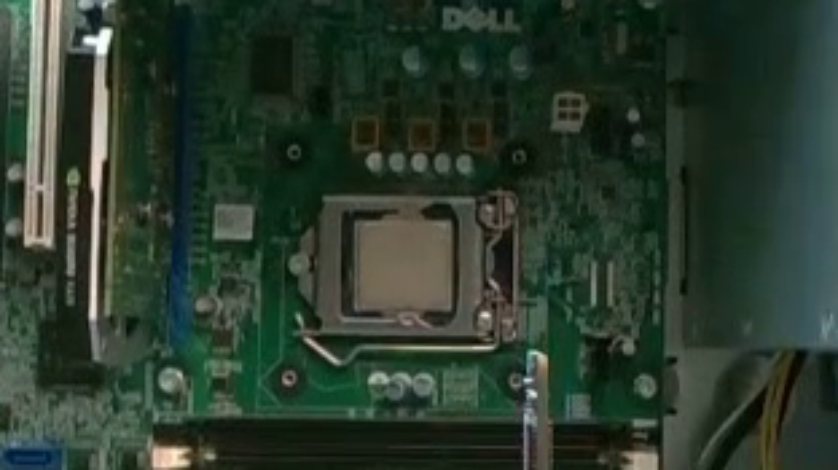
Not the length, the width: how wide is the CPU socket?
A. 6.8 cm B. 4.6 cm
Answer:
B
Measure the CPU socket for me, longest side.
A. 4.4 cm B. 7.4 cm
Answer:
B
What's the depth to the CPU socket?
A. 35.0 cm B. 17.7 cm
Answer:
A
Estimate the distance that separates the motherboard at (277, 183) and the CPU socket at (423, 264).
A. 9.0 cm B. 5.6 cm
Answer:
B
